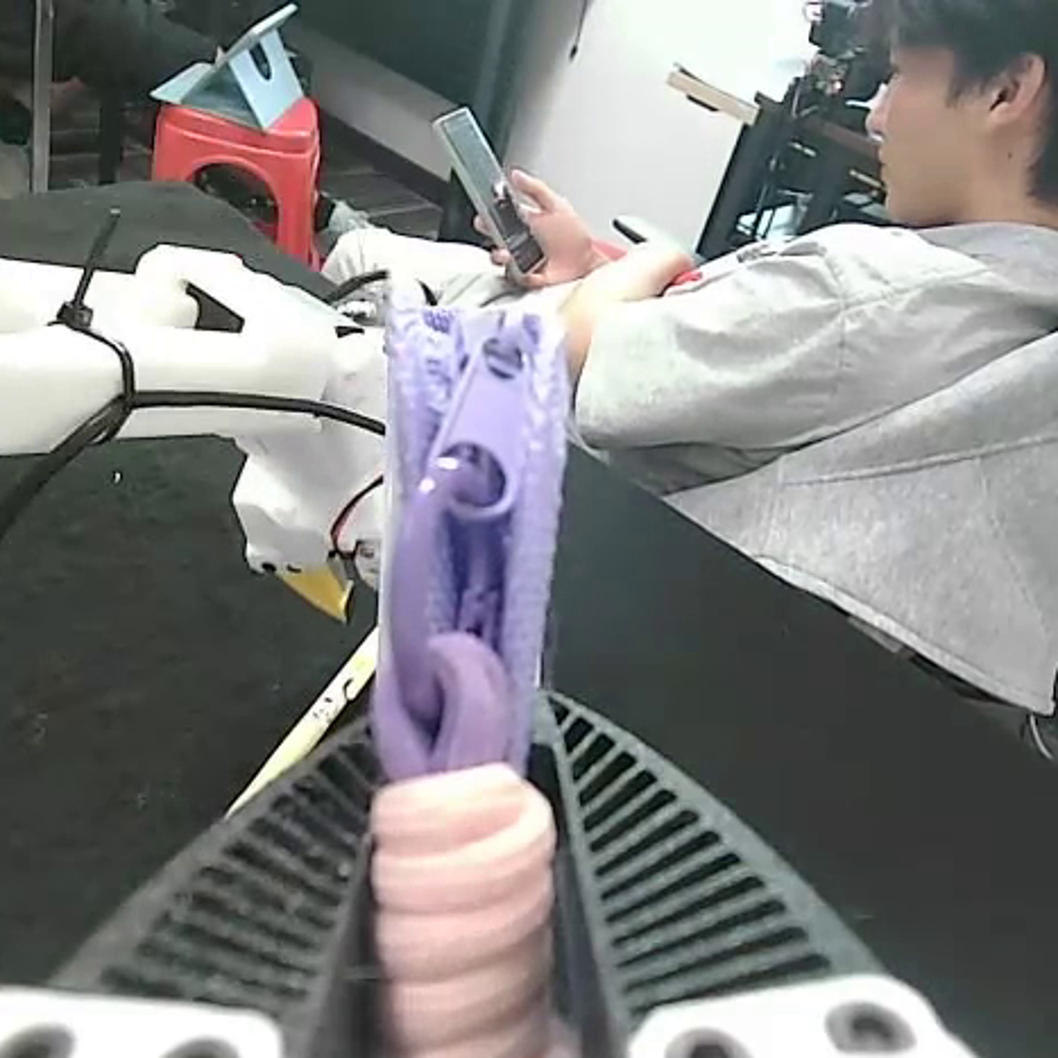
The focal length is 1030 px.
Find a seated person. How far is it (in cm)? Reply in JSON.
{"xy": [893, 343], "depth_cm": 65.8}
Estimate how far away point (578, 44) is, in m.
2.474
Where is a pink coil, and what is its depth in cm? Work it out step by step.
Location: (461, 880)
Opposite edges: (377, 926), (549, 926)
Apparent size = 549 - 377 = 172 px
Actual size ≈ 1.8 cm
Depth = focal length · actual size / apparent size = 1030 · 1.8 / 172 = 10.8 cm
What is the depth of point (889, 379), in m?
0.662
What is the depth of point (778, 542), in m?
0.695
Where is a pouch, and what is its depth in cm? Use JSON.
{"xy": [461, 538], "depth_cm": 10.9}
